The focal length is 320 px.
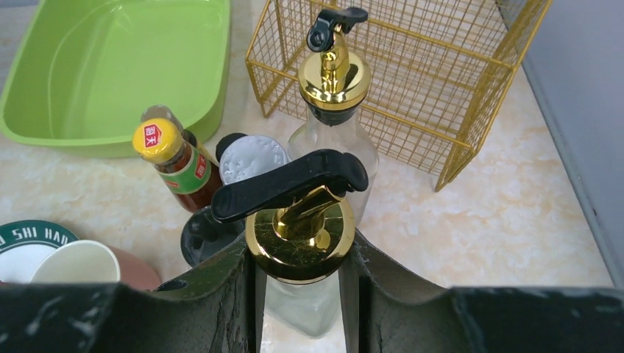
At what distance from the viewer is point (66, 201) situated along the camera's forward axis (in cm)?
41.7

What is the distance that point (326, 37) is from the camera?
119mm

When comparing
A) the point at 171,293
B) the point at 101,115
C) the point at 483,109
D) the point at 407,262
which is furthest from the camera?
the point at 101,115

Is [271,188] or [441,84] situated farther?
[441,84]

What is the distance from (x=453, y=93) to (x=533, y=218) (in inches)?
7.74

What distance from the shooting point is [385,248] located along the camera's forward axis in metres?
0.376

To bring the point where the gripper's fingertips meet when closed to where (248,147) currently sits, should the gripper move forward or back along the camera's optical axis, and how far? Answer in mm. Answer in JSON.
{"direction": "forward", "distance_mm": 114}

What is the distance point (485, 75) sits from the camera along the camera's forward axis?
0.444 m

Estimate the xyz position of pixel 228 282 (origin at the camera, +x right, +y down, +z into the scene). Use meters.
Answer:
(-0.020, 0.025, 0.076)

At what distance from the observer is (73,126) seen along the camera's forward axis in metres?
0.461

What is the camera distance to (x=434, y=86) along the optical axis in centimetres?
46.5

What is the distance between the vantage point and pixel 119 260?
28.3 centimetres

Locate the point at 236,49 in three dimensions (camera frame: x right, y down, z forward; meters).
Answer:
(-0.123, -0.210, 0.515)

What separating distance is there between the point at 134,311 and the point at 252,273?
0.178 ft

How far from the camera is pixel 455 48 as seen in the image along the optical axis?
0.989 feet

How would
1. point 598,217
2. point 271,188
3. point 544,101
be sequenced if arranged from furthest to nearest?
point 544,101 > point 598,217 > point 271,188

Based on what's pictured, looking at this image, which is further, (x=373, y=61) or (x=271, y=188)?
(x=373, y=61)

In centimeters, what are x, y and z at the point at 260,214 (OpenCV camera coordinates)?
(-1.7, 1.2, 10.3)

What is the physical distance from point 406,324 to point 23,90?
55.4cm

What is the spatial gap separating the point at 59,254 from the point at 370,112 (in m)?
0.390

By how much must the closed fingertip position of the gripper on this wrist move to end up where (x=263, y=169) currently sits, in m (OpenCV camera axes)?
(-0.036, -0.028, 0.107)

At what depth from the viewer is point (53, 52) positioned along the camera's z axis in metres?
0.465

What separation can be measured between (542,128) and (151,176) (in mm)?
537

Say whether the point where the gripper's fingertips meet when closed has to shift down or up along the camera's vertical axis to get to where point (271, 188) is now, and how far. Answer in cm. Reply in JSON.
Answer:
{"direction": "up", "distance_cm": 1.8}

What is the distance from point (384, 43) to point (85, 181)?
48.0 centimetres

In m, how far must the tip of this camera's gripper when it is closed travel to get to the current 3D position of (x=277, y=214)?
0.051

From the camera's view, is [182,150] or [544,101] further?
[544,101]
